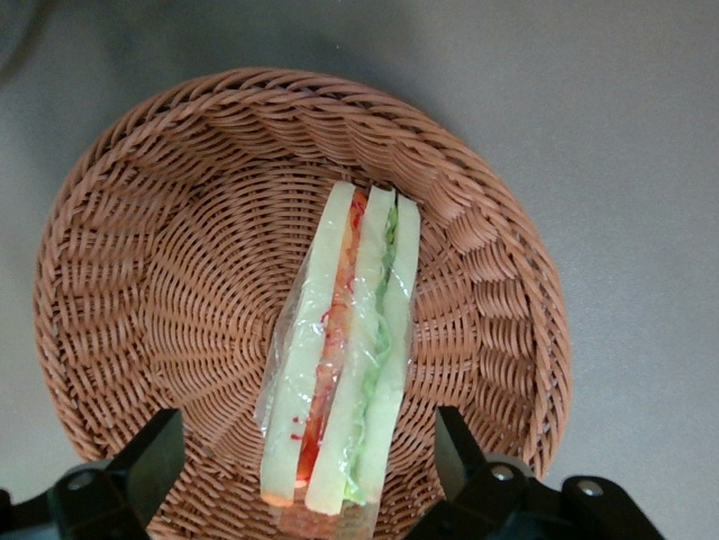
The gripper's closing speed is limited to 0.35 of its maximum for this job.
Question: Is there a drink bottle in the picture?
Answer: No, there isn't.

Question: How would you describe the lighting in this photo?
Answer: The lighting is soft and a little dim, with gentle shadows.

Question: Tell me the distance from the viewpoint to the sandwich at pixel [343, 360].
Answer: Looks like 16.9 cm.

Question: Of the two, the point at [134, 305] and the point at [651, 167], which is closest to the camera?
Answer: Closer: the point at [651, 167]

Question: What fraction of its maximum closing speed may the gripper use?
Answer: 0.35 of its maximum

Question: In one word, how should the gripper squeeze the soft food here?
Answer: Gently

